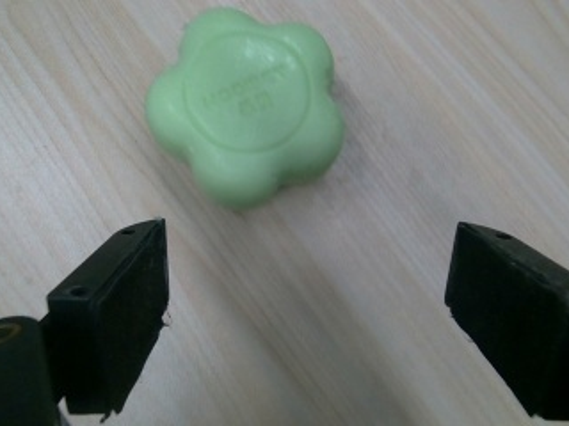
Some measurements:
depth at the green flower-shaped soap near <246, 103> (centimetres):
11.7
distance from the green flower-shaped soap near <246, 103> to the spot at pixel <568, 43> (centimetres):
14.6
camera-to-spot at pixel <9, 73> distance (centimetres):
14.6
